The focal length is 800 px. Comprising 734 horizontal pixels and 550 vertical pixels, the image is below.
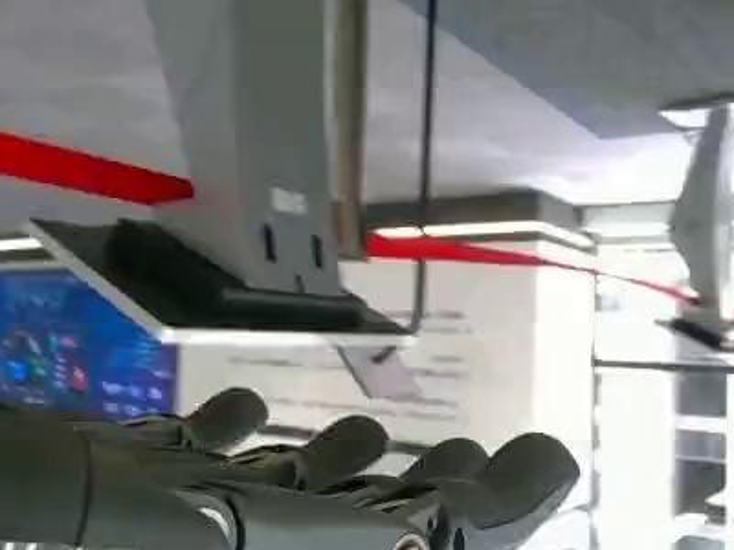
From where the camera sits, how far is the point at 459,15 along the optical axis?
2501 millimetres

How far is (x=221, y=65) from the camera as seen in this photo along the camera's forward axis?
100.6cm

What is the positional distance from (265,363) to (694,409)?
2.884 meters

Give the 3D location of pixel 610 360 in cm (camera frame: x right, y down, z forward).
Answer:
(173.3, 61.1, 578.7)

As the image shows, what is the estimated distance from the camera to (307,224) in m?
1.061

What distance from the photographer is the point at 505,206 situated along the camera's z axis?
205.90 inches

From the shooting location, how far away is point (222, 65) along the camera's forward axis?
1003 millimetres

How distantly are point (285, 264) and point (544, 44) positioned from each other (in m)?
1.994

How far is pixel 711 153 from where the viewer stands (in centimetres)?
320.2

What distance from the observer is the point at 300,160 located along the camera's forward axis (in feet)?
3.485

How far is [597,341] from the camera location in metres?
5.883

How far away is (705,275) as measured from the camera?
3.183m

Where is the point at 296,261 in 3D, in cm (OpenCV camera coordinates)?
(-9.3, -1.8, 103.4)

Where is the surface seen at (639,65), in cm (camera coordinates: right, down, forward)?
(97.0, -75.3, 288.0)
